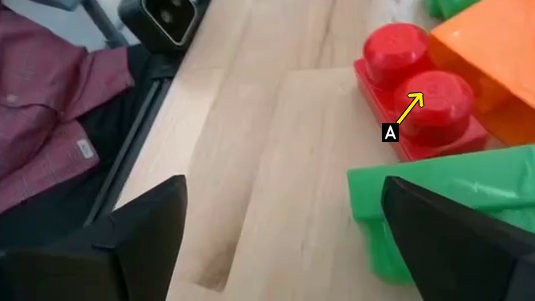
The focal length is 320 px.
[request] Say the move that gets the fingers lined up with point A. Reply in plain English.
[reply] Shift it 4.8 cm right and 2.9 cm up.
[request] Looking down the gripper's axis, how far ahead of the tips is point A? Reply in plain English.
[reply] Close to 1.8 cm.
